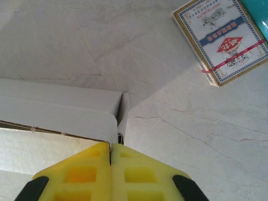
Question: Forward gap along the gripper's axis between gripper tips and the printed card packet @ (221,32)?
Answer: 127 mm

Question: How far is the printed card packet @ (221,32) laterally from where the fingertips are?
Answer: right: 110 mm

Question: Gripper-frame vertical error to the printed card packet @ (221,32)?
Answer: up: 27 mm

